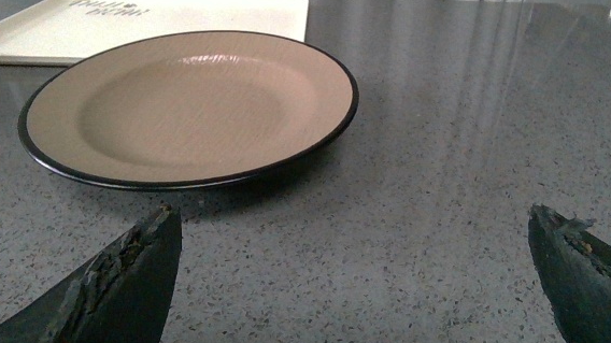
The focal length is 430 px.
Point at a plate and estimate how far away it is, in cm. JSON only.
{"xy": [195, 110], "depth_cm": 33.5}
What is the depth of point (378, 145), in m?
0.334
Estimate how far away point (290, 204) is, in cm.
27.1
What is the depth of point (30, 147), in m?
0.233
